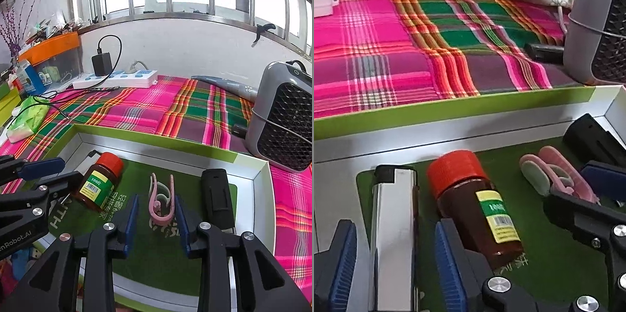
Query: i need the depth for the silver lighter at pixel (394, 237)
In mm, please. Answer in JSON.
Result: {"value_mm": 129}
Query: Need depth of the spot at (386, 140) from the camera. In mm, please. Answer in JSON.
Result: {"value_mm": 163}
Query: Is the spot at (369, 277) more than 200 millimeters from where the picture was taken? Answer in JSON.
Result: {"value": false}
Query: distance camera the spot at (554, 255)
In mm, please. Answer in JSON.
Result: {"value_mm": 155}
Query: I'm trying to figure out if the spot at (479, 20) or the spot at (412, 235) is closer to the camera. Which? Answer in JSON.
Result: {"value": "spot at (412, 235)"}
Query: If you measured straight from the spot at (554, 255) to the silver lighter at pixel (394, 237) with a ruler, what would you get? In mm, please. Answer in JSON.
Result: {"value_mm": 88}
Query: depth of the spot at (600, 283)
In mm, please. Answer in JSON.
Result: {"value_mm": 151}
